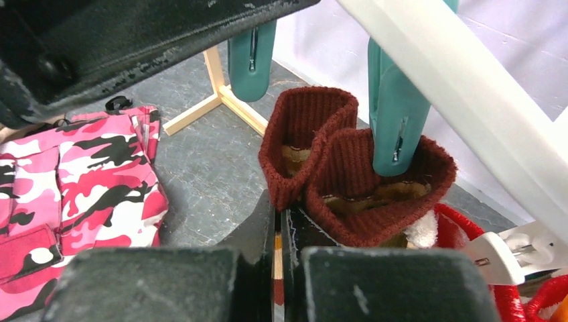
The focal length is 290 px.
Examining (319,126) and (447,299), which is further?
(319,126)

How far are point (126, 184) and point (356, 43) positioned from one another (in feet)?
1.551

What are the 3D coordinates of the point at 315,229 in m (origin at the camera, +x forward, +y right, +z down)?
(0.092, 0.010, 0.021)

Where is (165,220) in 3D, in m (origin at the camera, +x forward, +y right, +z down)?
(0.474, -0.193, 0.096)

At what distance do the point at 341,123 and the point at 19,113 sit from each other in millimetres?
109

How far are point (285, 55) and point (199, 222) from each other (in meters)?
0.437

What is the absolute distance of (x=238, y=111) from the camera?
583 mm

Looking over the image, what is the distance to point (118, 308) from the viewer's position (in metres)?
0.030

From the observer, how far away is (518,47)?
35.7cm

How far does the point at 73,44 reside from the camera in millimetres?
70

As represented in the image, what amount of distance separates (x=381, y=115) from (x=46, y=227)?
1.663 feet

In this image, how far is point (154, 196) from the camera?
43.0 centimetres

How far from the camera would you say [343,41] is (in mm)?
549

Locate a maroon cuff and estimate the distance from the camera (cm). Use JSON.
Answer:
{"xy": [305, 127], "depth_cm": 14.3}

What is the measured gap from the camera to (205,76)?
2.180 feet

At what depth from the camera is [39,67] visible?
65mm

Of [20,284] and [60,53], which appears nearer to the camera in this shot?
[60,53]

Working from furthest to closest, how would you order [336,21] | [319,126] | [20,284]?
[336,21], [20,284], [319,126]
